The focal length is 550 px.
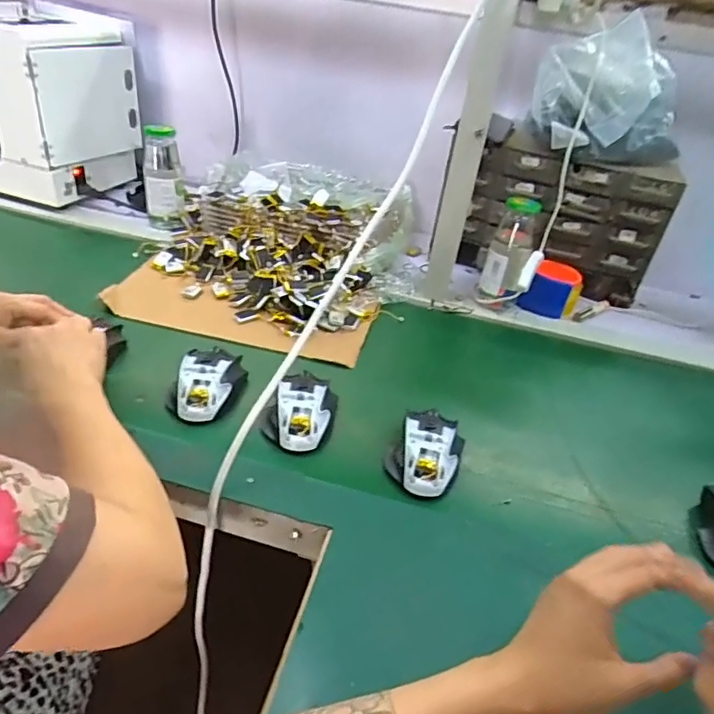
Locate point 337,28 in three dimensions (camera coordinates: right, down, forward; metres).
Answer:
(-0.037, -0.629, 1.063)

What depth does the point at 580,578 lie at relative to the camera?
13.52 inches

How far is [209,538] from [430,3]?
0.90 m

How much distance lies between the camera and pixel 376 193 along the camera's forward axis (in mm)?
1051

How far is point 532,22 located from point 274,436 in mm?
845

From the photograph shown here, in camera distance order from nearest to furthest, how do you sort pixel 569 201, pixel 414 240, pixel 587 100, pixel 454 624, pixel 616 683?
pixel 616 683, pixel 454 624, pixel 587 100, pixel 569 201, pixel 414 240

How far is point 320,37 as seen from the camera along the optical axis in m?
1.09

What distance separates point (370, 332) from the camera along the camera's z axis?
77.7 cm

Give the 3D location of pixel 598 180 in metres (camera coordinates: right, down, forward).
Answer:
(0.379, -0.278, 0.870)

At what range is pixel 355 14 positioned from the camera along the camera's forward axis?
1.03 metres

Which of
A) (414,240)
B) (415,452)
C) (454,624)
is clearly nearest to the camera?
(454,624)

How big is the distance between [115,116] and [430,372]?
0.75 metres

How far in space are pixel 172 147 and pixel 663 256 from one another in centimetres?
130.6

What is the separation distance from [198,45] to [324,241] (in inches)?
18.65

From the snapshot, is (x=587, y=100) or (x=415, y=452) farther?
(x=587, y=100)

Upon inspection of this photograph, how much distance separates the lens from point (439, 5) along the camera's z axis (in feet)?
3.01

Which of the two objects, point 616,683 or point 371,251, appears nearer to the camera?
point 616,683

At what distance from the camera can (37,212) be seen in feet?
3.15

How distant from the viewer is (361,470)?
564 mm

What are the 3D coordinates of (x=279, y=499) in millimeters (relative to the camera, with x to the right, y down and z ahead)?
(-73, 134, 520)

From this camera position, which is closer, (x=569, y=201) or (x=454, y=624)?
(x=454, y=624)

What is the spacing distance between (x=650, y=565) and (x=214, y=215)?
80.9 cm

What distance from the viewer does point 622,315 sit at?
3.046 feet
